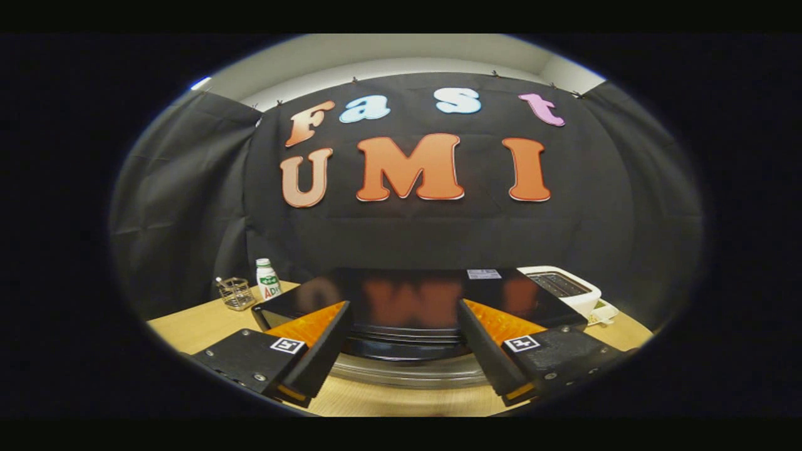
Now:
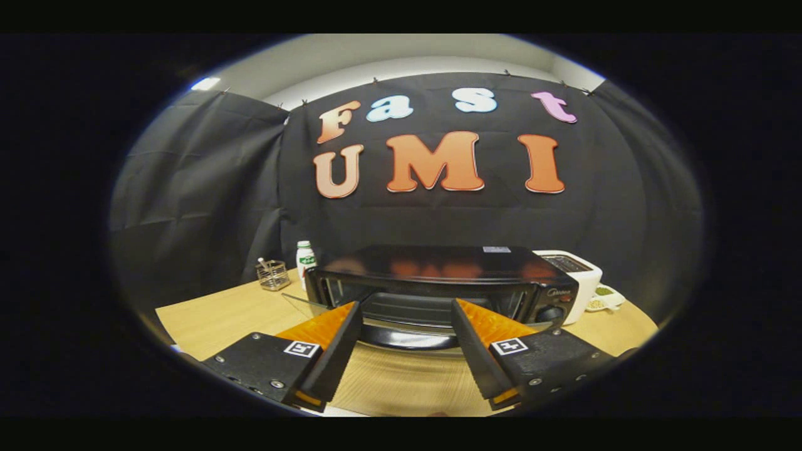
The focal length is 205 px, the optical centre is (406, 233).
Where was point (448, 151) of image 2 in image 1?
[425, 156]
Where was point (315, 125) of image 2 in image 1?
[286, 127]
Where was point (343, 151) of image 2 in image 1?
[311, 156]
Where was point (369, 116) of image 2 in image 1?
[343, 117]
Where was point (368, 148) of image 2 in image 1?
[338, 151]
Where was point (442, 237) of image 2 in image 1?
[417, 250]
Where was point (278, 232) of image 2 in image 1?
[244, 244]
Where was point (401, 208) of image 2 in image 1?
[372, 219]
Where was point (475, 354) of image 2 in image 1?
on the gripper
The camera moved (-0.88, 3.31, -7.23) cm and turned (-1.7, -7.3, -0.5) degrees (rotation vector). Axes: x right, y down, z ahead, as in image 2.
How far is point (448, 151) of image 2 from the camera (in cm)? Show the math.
Same point in image 1: (425, 156)
Lens distortion: too large to triangulate
Depth ≈ 72.5 cm
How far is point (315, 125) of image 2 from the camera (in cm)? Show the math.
Same point in image 1: (286, 127)
Lens distortion: too large to triangulate
Depth ≈ 91.6 cm
